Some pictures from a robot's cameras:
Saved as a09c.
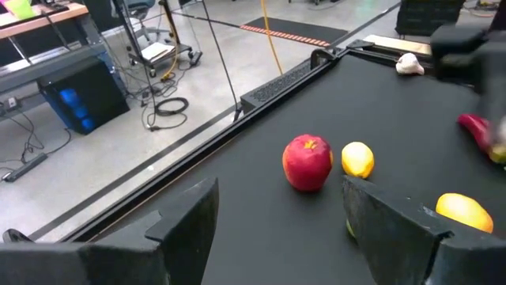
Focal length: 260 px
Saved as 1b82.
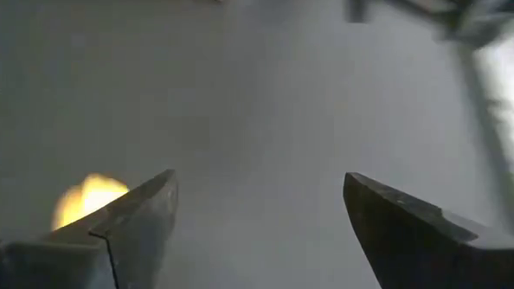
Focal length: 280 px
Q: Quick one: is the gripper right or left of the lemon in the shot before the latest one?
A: Left.
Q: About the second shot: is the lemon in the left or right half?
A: Left.
